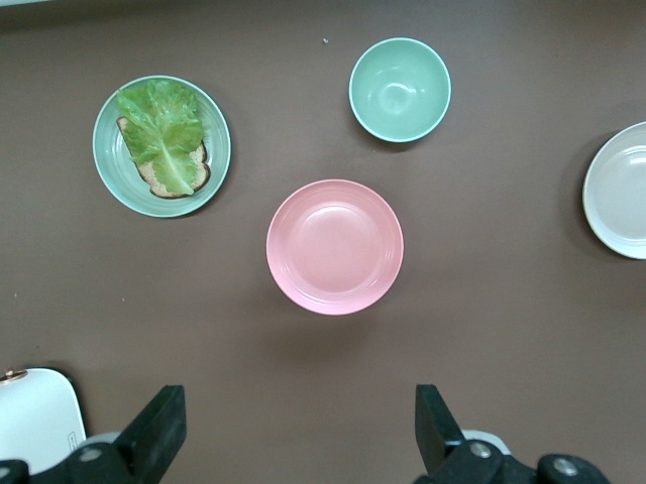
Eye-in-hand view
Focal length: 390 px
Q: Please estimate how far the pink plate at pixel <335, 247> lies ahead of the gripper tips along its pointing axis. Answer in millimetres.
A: Approx. 421 mm
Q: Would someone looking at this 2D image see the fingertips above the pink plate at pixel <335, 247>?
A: No
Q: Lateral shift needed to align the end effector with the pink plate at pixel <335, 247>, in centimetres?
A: Right by 2.3 cm
